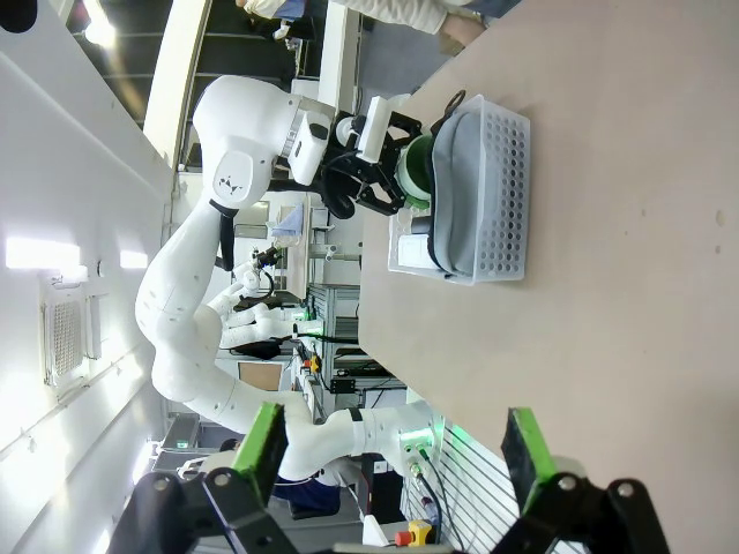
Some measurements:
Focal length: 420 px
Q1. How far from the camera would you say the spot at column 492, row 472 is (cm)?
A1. 71.0 centimeters

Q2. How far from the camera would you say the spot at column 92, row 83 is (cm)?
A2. 228.5 centimeters

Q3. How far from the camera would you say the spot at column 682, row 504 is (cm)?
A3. 22.1 centimeters

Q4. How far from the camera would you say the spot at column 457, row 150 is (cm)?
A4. 45.9 centimeters

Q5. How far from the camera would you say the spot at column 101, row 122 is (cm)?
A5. 260.1 centimeters

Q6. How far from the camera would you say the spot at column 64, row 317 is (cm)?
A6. 236.2 centimeters

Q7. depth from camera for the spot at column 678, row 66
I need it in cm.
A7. 23.4 centimeters

